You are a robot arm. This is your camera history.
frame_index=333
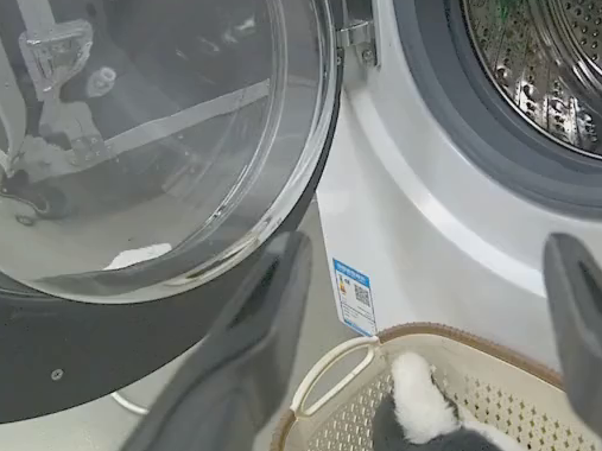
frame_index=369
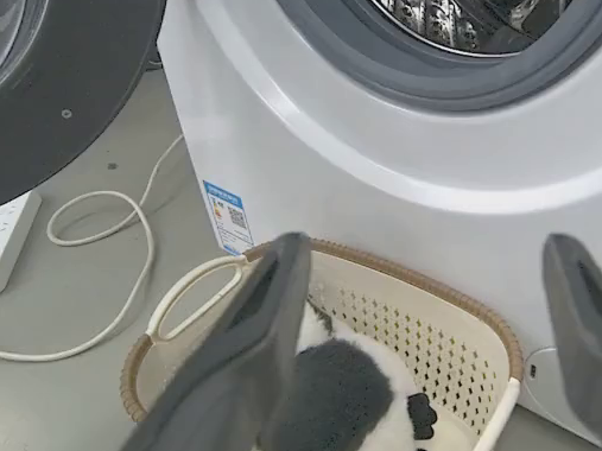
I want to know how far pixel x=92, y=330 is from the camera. 766 millimeters
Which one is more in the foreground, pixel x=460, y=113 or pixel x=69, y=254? Pixel x=460, y=113
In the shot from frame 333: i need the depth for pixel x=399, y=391 558 millimeters
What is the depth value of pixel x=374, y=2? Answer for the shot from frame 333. 525 millimeters
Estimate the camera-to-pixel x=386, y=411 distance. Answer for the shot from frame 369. 463 millimeters
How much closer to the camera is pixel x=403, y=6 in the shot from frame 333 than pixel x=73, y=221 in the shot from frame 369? 474 millimeters
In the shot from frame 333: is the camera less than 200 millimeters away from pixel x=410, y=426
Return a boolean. False
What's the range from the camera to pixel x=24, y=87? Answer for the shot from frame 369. 504 millimeters
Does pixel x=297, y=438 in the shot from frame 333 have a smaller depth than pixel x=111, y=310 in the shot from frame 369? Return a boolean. True
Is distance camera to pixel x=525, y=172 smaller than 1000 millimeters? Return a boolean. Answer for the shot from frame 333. True
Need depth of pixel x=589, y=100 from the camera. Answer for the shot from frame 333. 746 millimeters
